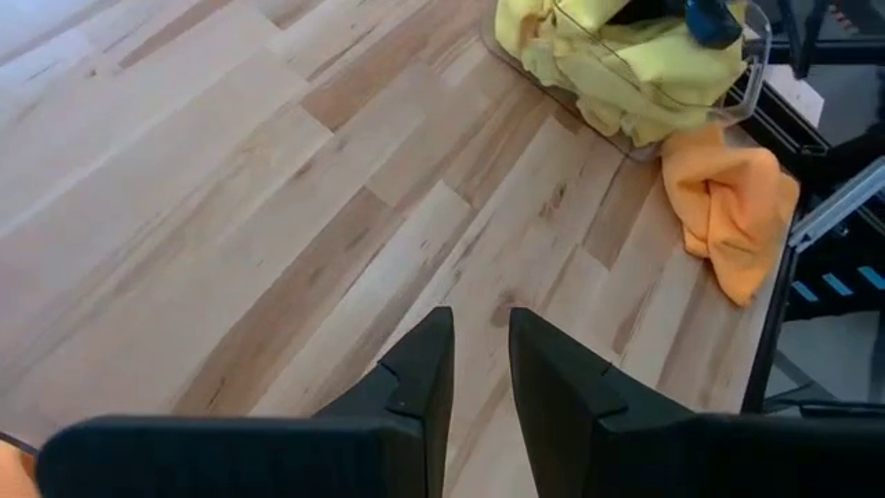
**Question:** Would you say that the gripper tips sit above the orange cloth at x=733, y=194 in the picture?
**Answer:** No

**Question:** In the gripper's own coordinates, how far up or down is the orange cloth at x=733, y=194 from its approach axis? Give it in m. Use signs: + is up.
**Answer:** -0.040

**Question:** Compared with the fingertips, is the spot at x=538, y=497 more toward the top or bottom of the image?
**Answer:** Bottom

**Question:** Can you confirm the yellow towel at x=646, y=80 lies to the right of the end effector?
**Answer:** Yes

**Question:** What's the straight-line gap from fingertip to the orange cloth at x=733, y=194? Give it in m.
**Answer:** 0.437

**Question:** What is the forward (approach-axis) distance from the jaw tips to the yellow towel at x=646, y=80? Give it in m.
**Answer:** 0.315

